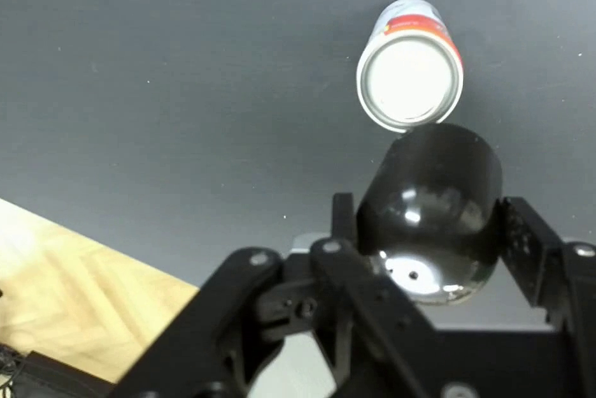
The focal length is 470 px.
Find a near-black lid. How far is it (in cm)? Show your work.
Location: (435, 159)
Opposite edges: (424, 304), (432, 123)
Size in the image = √((432 - 424)² + (304 - 123)²) = 181 px
Actual size ≈ 6.5 cm
Distance from the camera = focal length · actual size / size in the image = 470 · 6.5 / 181 = 16.9 cm
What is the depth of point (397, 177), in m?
0.158
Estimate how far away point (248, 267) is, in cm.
11.1
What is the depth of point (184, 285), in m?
1.568
